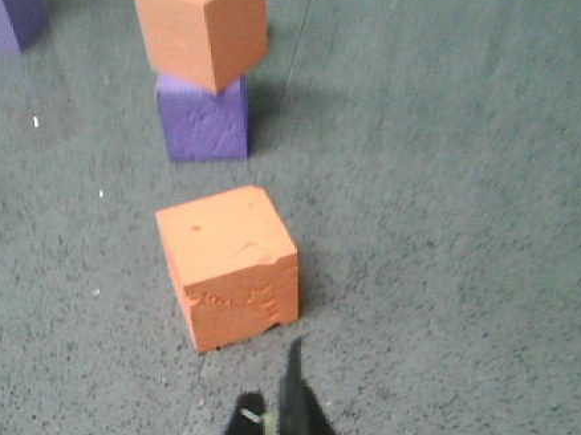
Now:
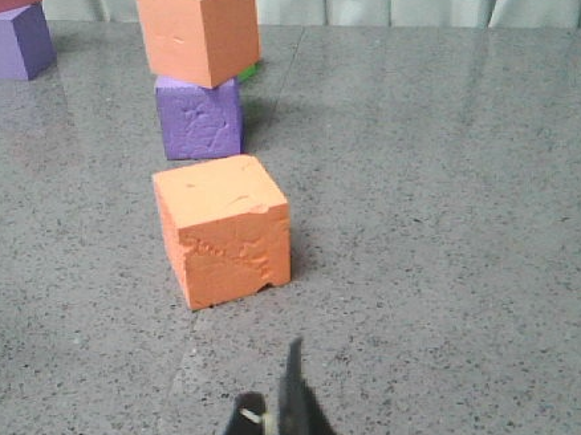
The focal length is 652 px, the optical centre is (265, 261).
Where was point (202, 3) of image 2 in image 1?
[205, 8]
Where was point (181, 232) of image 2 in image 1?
[187, 288]
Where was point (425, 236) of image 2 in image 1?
[437, 264]
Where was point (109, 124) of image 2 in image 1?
[108, 112]
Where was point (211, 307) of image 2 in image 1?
[218, 349]
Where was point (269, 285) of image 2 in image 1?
[277, 324]
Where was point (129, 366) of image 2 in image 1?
[136, 420]
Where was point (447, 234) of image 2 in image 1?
[461, 261]
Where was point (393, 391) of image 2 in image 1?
out of view
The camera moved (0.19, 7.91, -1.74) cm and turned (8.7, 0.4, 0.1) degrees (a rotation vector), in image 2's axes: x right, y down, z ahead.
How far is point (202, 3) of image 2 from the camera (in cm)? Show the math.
Same point in image 1: (205, 8)
Lens distortion: small
Corrected for the turn = (205, 8) rotated by (-8.7, -0.4, -0.1) degrees = (203, 116)
Parallax in y = 116 - 3 = 113 px
Pixels from centre = 116 - 261 = -145 px
Depth = (focal length * move down - pixels from centre * move ahead) / parallax = (652 * 7.91 - (-145) * (-1.74)) / 113 = (5157.32 - 252.3) / 113 = 4905.02 / 113 = 43.4 cm
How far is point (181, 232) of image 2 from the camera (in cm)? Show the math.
Same point in image 1: (187, 288)
Lens distortion: small
Corrected for the turn = (187, 288) rotated by (-8.7, -0.4, -0.1) degrees = (181, 389)
Parallax in y = 389 - 232 = 157 px
Pixels from centre = 389 - 261 = 128 px
Depth = (focal length * move down - pixels from centre * move ahead) / parallax = (652 * 7.91 - 128 * (-1.74)) / 157 = (5157.32 - (-222.72)) / 157 = 5380.04 / 157 = 34.3 cm
